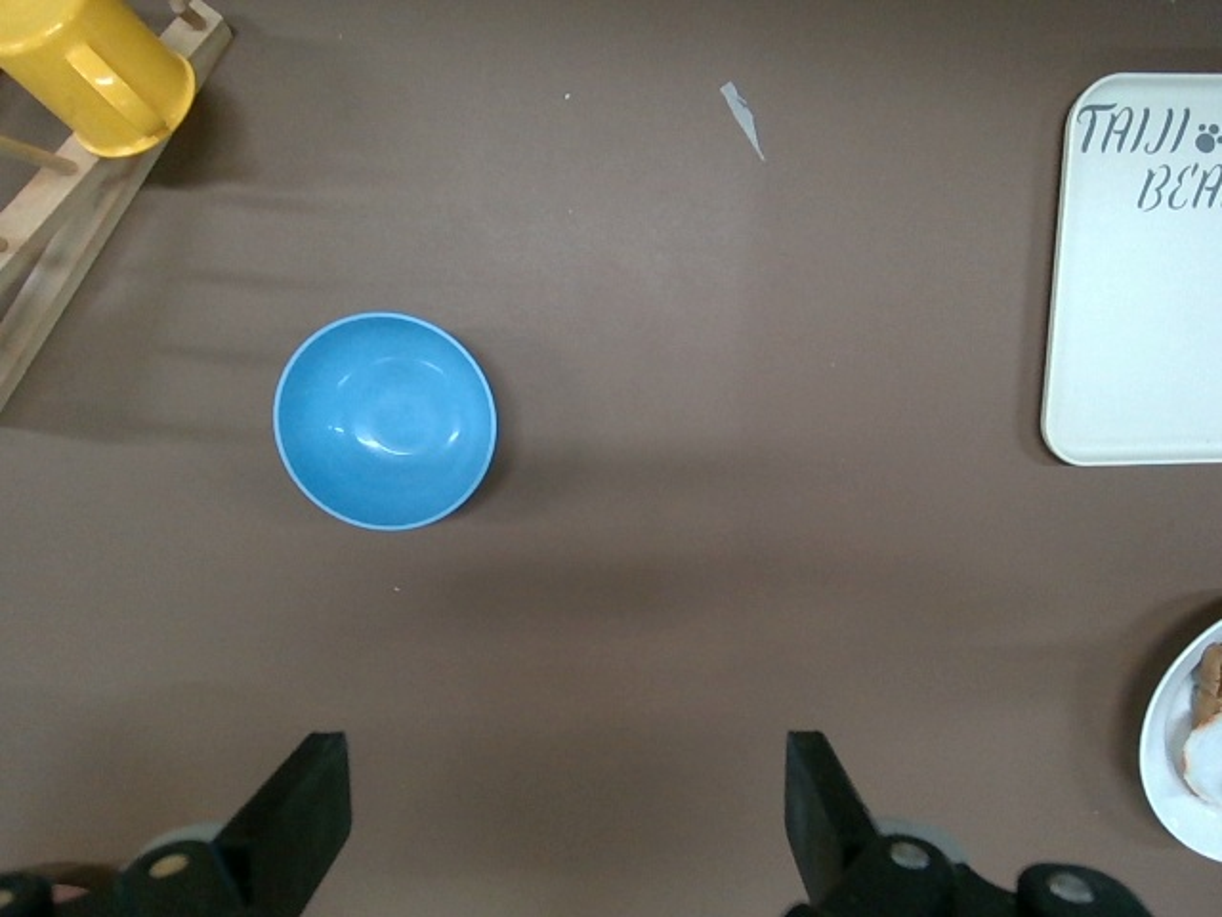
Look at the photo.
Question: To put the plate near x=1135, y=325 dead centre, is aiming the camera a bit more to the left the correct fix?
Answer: no

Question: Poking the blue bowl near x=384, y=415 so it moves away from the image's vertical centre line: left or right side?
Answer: right

